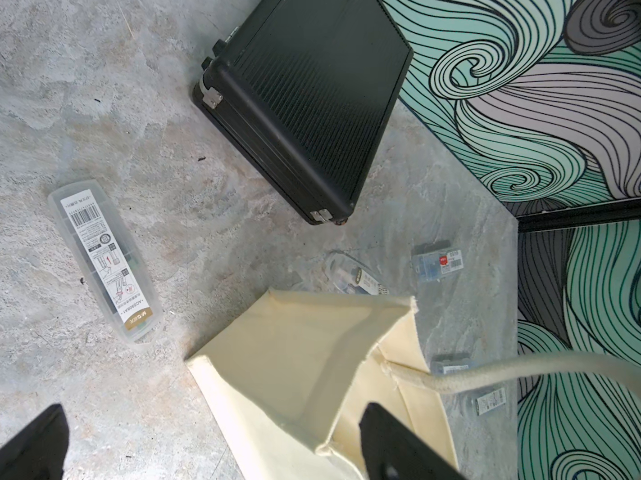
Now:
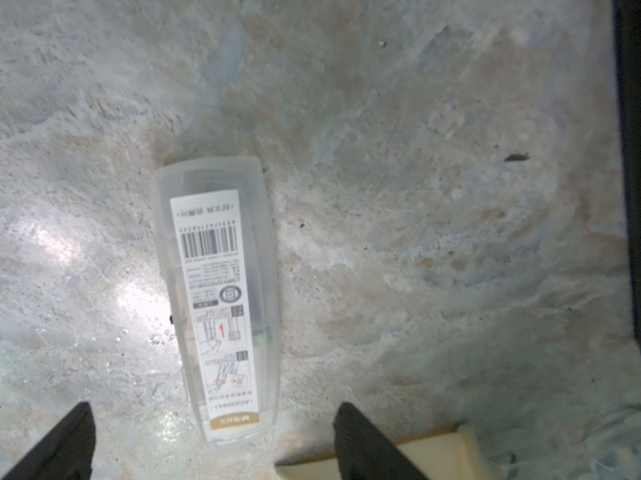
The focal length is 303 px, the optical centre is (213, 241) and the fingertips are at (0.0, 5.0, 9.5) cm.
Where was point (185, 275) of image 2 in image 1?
[79, 236]
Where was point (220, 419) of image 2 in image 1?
[130, 320]
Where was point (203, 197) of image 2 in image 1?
[75, 196]
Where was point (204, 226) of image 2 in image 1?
[80, 208]
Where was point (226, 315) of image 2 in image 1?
[107, 250]
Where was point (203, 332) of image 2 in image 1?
[99, 264]
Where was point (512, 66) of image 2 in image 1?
[178, 130]
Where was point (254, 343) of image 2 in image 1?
[129, 264]
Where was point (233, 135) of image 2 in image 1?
[81, 177]
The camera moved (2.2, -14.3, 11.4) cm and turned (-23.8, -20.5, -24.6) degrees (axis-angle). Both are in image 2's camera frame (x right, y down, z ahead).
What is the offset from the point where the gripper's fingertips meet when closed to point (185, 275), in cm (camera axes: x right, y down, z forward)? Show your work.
Match in image 1: (79, 236)
Lens distortion: small
Without the rotation = (79, 236) rotated by (23.8, 20.5, 24.6) degrees = (227, 73)
Parallax in y = 73 - 275 = -202 px
Pixels from centre = 73 - 241 = -168 px
Depth = (focal length × move down - pixels from centre × move ahead) / parallax = (303 × (-14.3) - (-168) × 11.4) / (-202) = (-4332.9 - (-1915.2)) / (-202) = -2417.7 / (-202) = 12.0 cm
Right of the camera = (x - centre x) × depth / focal length = (185 - 213) × 12.0 / 303 = -1.1 cm
Down from the camera = (y - centre y) × depth / focal length = (275 - 241) × 12.0 / 303 = 1.3 cm
From the fingertips = (right, down, depth) - fingertips = (-1.1, 1.3, 12.0) - (0.0, 5.0, 9.5) = (-1.1, -3.7, 2.5) cm
Between the fingers? no
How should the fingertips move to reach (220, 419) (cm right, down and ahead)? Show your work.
Match in image 1: (130, 320)
Lens distortion: small
Without the rotation = (130, 320) rotated by (23.8, 20.5, 24.6) degrees = (241, 177)
Parallax in y = 177 - 419 = -242 px
Pixels from centre = 177 - 241 = -64 px
Depth = (focal length × move down - pixels from centre × move ahead) / parallax = (303 × (-14.3) - (-64) × 11.4) / (-242) = (-4332.9 - (-729.6)) / (-242) = -3603.3 / (-242) = 14.9 cm
Right of the camera ≈ 0.3 cm
Down from the camera ≈ 8.2 cm
From the fingertips = (right, down, depth) - fingertips = (0.3, 8.2, 14.9) - (0.0, 5.0, 9.5) = (0.3, 3.2, 5.4) cm
Between the fingers? no
